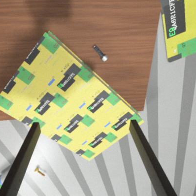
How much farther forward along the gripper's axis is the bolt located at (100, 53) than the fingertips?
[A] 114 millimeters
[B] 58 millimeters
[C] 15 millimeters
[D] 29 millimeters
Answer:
[A] 114 millimeters
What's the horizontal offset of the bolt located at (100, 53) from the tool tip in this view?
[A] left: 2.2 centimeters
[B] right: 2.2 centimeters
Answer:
[B] right: 2.2 centimeters
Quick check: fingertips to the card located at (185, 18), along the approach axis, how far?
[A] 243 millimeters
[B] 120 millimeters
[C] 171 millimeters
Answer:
[B] 120 millimeters
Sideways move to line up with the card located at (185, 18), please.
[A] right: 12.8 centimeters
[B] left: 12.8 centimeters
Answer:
[A] right: 12.8 centimeters
